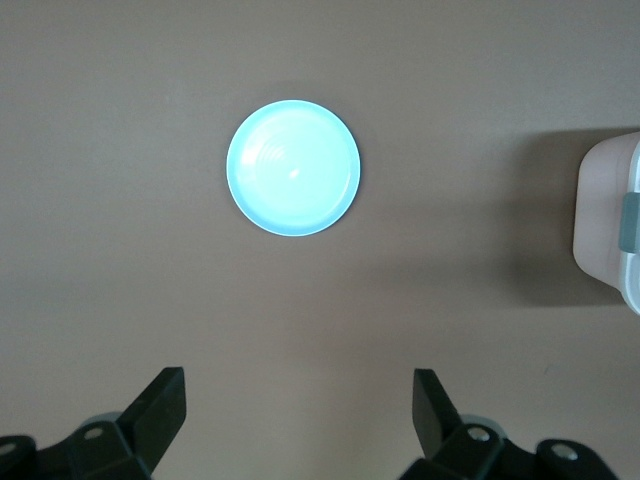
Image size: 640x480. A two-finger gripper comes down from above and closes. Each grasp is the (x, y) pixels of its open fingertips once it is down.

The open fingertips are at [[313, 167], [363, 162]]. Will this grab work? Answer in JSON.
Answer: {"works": true}

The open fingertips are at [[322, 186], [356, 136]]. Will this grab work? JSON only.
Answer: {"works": false, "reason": "slips"}

